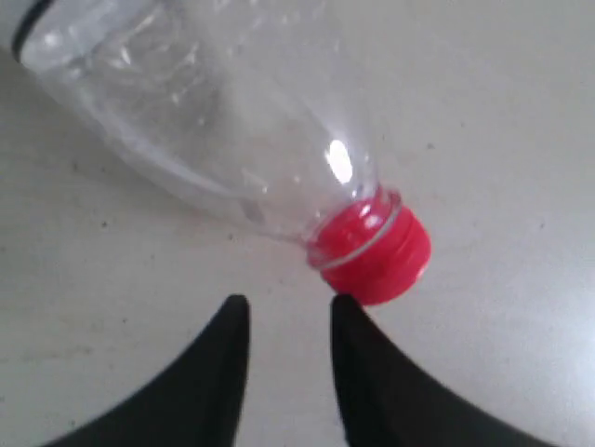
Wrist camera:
The estimated depth of the point at (590, 130) from the camera is 20.5 centimetres.
Measured from the camera, the point at (218, 200) is 14.5 centimetres away.
The nearer to the camera, of the point at (221, 329) and the point at (139, 381), is the point at (139, 381).
The straight-line distance between the point at (143, 342) and the point at (139, 381) is 6.6 centimetres.
From the lens, the point at (143, 342) is about 14.0 centimetres away.
Between the point at (280, 244) and the point at (531, 365), the more distant from the lens is the point at (531, 365).
